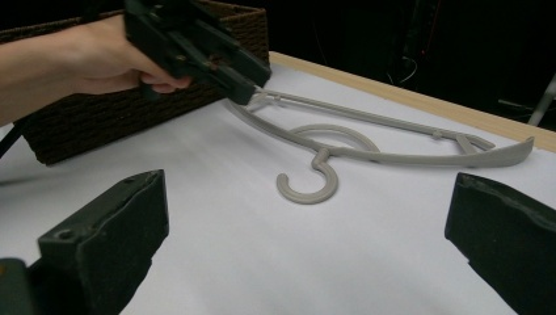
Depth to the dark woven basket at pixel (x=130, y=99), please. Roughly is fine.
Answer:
39 centimeters
